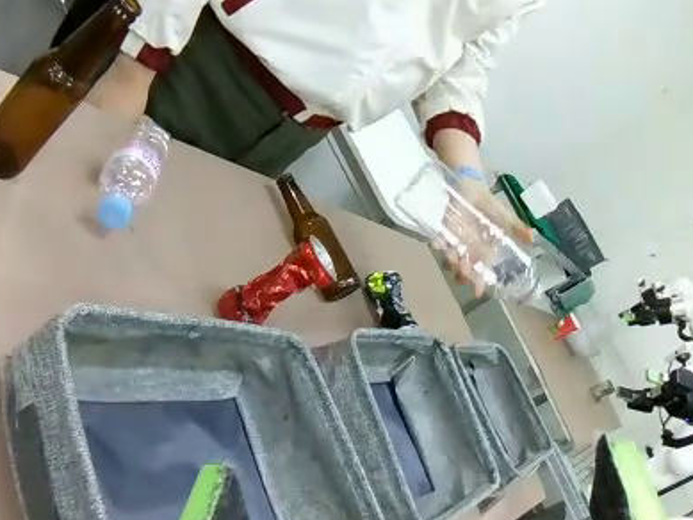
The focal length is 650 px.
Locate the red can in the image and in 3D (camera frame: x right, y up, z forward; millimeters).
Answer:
[271, 287], at (-74, -27, 637)

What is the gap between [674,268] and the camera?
2.768m

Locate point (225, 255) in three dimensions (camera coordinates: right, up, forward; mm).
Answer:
(-138, 6, 729)

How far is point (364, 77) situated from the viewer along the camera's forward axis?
840mm

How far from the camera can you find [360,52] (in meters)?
0.814

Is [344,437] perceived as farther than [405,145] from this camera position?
No

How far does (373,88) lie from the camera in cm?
86.3

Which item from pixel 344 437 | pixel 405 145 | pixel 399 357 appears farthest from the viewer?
pixel 405 145

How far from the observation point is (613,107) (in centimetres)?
267.3

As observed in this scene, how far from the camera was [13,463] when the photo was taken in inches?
14.44

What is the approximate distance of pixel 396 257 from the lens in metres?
1.200

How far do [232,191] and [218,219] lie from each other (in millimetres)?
75

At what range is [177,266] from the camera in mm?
644

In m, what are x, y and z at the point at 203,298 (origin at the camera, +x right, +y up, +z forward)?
(-0.146, -0.039, 0.652)

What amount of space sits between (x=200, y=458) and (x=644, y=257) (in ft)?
9.211

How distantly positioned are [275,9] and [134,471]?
576 mm

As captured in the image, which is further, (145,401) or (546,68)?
(546,68)

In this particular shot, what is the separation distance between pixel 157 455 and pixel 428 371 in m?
0.473
